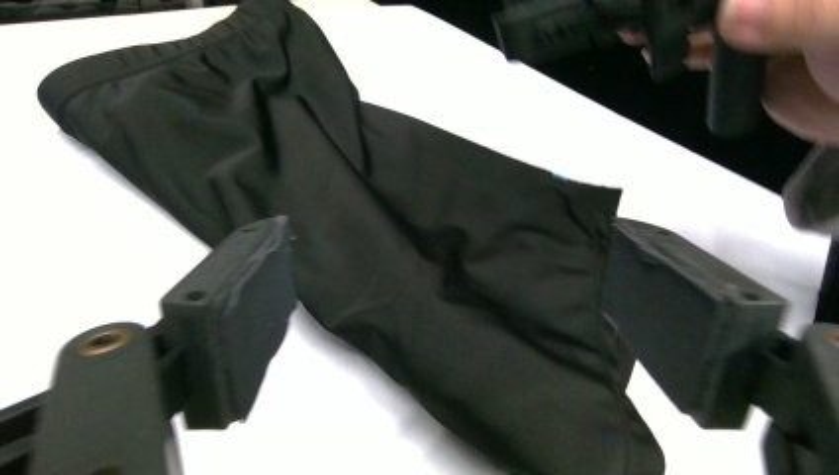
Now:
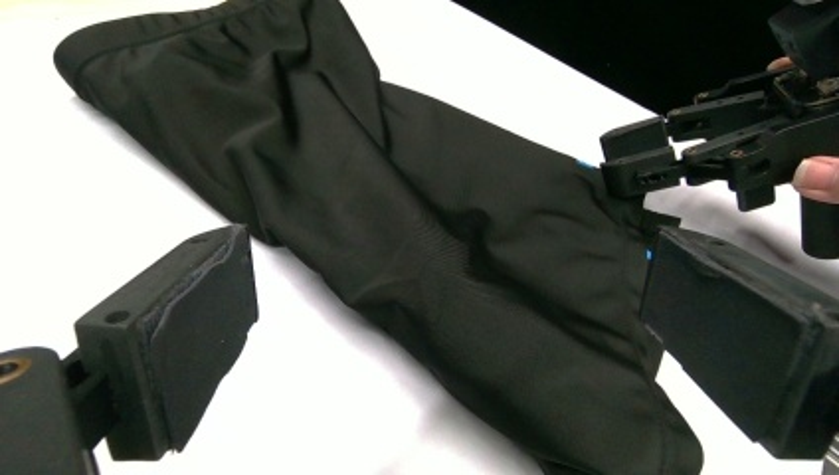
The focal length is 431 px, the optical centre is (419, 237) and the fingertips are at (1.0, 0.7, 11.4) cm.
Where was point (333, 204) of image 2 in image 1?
[312, 231]
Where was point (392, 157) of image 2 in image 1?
[371, 179]
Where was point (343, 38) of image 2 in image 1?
[321, 61]
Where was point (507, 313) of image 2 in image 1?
[479, 333]
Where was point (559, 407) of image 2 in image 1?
[527, 423]
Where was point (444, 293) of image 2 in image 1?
[418, 317]
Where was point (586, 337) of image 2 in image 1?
[556, 352]
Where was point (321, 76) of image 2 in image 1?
[301, 100]
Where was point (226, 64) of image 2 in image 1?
[207, 93]
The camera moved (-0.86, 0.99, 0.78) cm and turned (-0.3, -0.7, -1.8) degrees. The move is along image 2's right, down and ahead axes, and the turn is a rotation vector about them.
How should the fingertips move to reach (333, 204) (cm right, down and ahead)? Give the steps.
In image 1: (312, 231)
Lens distortion: small
With the camera's turn undone = (312, 231) rotated by (0.3, 0.7, 1.8) degrees = (318, 225)
Shift in y = 225 - 204 = 21 px
Pixels from centre = 225 - 237 = -12 px
Depth = (focal length * move down - pixels from centre * move ahead) / shift = (431 * 0.99 - (-12) * 0.78) / 21 = (426.69 - (-9.36)) / 21 = 436.05 / 21 = 20.8 cm
Right of the camera = (x - centre x) * depth / focal length = (333 - 419) * 20.8 / 431 = -4.2 cm
Down from the camera = (y - centre y) * depth / focal length = (204 - 237) * 20.8 / 431 = -1.6 cm
Offset = (right, down, depth) - fingertips = (-4.2, -1.6, 20.8) - (1.0, 0.7, 11.4) = (-5.2, -2.3, 9.4) cm
Would the fingertips close on that exact spot? no
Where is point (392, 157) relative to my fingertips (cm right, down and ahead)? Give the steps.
In image 1: (371, 179)
Lens distortion: small
With the camera's turn undone = (371, 179) rotated by (0.3, 0.7, 1.8) degrees = (378, 175)
Shift in y = 175 - 157 = 18 px
Pixels from centre = 175 - 237 = -62 px
Depth = (focal length * move down - pixels from centre * move ahead) / shift = (431 * 0.99 - (-62) * 0.78) / 18 = (426.69 - (-48.36)) / 18 = 475.05 / 18 = 26.4 cm
Right of the camera = (x - centre x) * depth / focal length = (392 - 419) * 26.4 / 431 = -1.7 cm
Down from the camera = (y - centre y) * depth / focal length = (157 - 237) * 26.4 / 431 = -4.9 cm
Offset = (right, down, depth) - fingertips = (-1.7, -4.9, 26.4) - (1.0, 0.7, 11.4) = (-2.7, -5.6, 15.0) cm
Would the fingertips close on that exact spot? no
